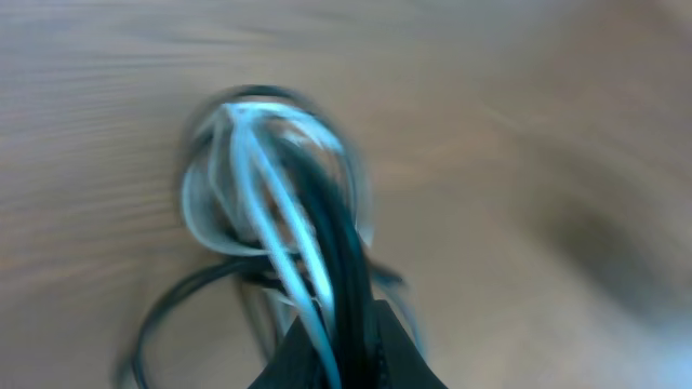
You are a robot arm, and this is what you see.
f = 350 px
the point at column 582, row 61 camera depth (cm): 53
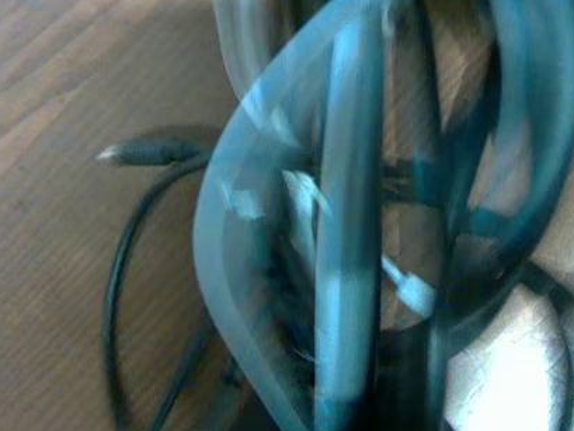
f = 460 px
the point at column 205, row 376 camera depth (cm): 17
